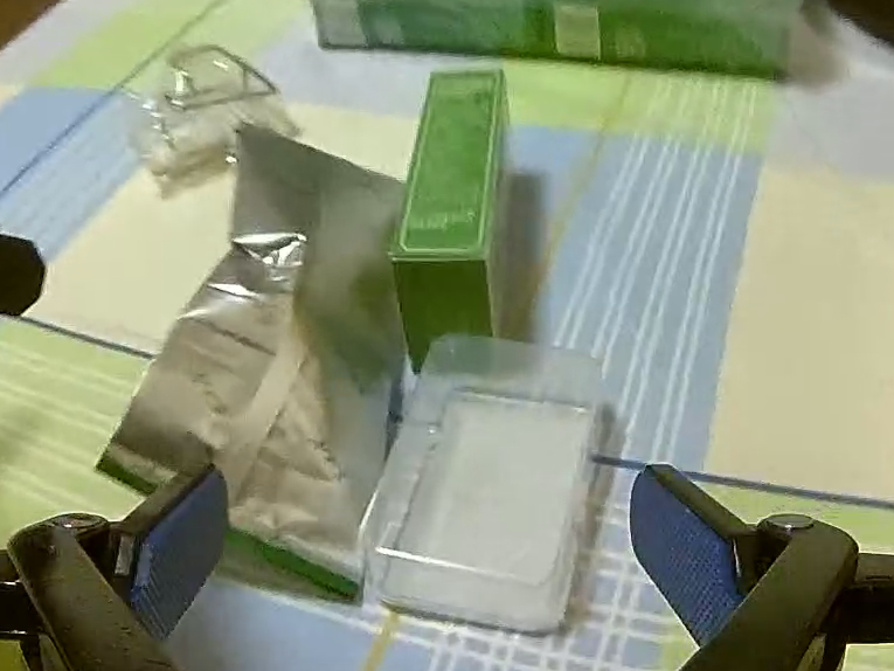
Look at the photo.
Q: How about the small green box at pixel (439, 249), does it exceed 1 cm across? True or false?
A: True.
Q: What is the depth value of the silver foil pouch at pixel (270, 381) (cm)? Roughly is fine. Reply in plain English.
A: As far as I can tell, the silver foil pouch at pixel (270, 381) is 25 cm from the camera.
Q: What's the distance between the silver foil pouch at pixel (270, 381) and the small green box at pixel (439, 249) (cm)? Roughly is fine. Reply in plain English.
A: The silver foil pouch at pixel (270, 381) and the small green box at pixel (439, 249) are 7 cm apart.
